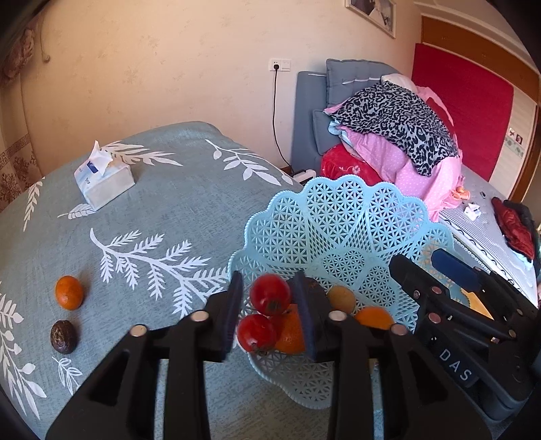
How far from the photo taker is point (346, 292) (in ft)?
0.538

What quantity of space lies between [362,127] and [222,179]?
116.7 cm

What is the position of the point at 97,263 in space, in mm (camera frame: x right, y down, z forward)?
(-216, 51, 193)

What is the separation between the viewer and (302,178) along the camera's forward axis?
133.1cm

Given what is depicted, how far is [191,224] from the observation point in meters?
0.255

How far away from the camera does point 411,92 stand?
1.035 m

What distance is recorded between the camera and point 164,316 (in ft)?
0.545

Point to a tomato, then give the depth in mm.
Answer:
[271,293], 106 mm

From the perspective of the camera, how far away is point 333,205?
0.724 ft

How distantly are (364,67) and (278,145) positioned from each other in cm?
102.0

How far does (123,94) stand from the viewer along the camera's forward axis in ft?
2.278

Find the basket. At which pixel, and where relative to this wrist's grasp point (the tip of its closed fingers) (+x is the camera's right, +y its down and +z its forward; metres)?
(338, 217), offset (0.078, -0.042, 0.091)

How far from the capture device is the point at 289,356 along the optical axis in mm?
129

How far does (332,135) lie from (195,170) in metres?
1.228

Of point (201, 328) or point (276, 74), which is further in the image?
point (276, 74)

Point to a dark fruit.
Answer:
(63, 337)

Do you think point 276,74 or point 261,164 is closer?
point 261,164

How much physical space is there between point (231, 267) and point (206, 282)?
2.37 inches

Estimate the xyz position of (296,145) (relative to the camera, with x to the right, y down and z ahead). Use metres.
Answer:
(0.217, -0.610, 1.548)
